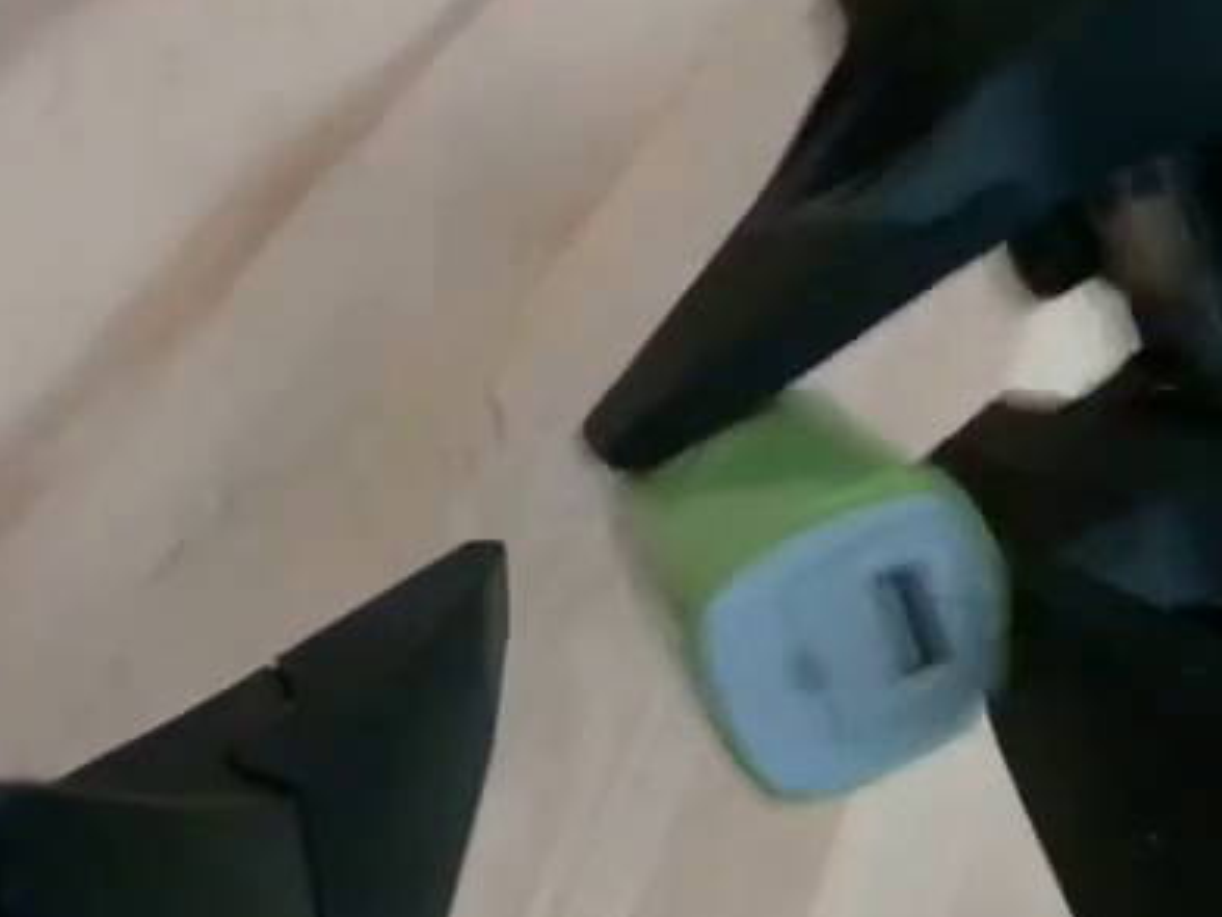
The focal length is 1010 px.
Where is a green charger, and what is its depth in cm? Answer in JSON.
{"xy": [815, 547], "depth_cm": 8.2}
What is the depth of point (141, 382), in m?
0.165
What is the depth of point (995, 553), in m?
0.090
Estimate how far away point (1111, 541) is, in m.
0.115
